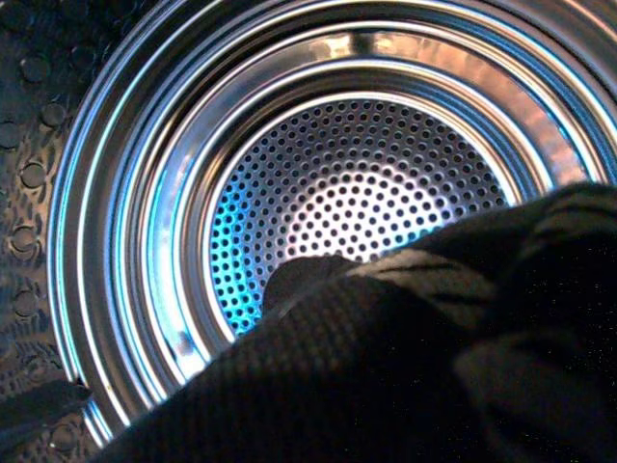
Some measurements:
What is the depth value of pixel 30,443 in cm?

About 36.0cm.

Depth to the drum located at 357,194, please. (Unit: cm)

About 42.0cm.

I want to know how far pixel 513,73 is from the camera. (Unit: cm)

About 32.2cm.

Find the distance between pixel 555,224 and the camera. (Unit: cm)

About 9.2cm.

